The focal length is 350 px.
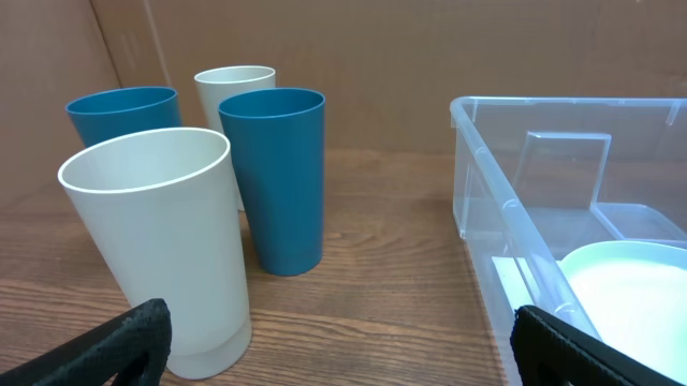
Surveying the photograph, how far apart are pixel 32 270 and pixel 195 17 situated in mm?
420

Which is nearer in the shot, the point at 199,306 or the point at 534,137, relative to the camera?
the point at 199,306

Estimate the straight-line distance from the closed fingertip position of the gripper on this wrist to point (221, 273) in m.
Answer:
0.149

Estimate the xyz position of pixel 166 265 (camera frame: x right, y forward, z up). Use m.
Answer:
(-0.100, 0.194, -0.040)

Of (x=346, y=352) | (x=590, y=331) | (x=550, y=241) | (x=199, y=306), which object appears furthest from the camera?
(x=550, y=241)

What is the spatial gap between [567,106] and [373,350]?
322mm

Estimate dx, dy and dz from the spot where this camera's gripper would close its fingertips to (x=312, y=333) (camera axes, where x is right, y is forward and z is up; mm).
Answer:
(-26, 192, -82)

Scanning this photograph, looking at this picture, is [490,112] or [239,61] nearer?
[490,112]

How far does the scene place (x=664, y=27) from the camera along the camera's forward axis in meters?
0.467

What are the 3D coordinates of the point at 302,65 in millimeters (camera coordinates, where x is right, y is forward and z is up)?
(-70, 567, 209)

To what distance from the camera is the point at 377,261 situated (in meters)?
0.365

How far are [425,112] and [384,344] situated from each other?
406 mm

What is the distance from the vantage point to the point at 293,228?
31.7cm

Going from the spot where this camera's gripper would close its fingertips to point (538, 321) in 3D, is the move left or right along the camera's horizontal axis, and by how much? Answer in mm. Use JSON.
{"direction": "right", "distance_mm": 48}

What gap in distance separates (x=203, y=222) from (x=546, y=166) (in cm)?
38.9

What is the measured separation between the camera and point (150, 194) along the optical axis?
6.71 inches

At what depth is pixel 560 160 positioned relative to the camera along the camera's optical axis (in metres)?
0.406

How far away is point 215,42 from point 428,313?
52.7cm

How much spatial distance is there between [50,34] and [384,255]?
23.19 inches

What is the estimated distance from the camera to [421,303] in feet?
1.025

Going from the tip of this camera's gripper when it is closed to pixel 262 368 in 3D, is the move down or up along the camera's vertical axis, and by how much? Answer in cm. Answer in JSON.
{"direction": "down", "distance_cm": 9.8}

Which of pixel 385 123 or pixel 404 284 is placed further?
pixel 385 123

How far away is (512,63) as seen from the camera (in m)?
0.518

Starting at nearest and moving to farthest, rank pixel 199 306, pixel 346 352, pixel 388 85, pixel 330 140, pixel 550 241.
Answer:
pixel 199 306 → pixel 346 352 → pixel 550 241 → pixel 388 85 → pixel 330 140

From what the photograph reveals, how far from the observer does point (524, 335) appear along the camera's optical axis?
0.090 meters

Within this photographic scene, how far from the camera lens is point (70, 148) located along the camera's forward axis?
56.5 centimetres

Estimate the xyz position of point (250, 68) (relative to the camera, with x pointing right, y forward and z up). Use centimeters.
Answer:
(-11.4, 41.9, 15.2)
